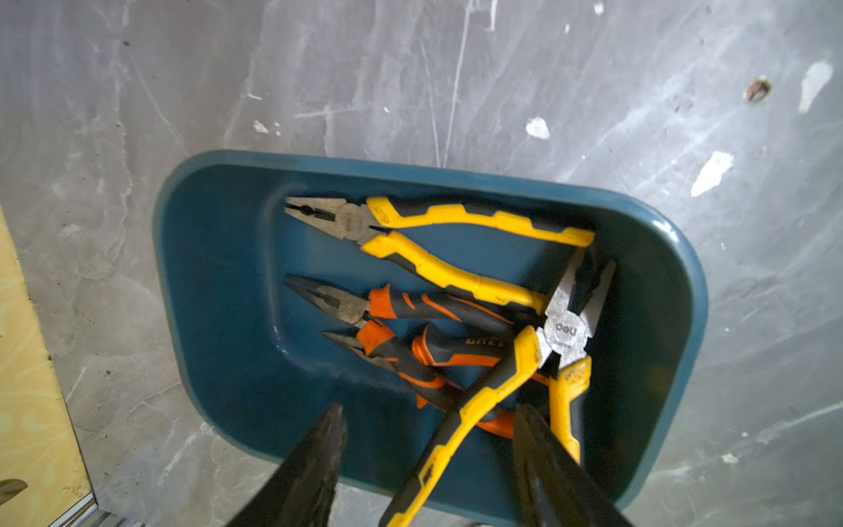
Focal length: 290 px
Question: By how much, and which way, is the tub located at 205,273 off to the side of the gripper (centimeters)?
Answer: left 12.8 cm

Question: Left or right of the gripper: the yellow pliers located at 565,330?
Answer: right

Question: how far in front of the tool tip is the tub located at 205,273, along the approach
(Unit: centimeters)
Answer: 8.6 cm

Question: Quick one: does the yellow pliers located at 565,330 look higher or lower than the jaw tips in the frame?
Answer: higher

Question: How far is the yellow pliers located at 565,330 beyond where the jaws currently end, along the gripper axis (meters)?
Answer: 0.054 m

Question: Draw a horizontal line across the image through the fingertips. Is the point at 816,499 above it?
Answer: no

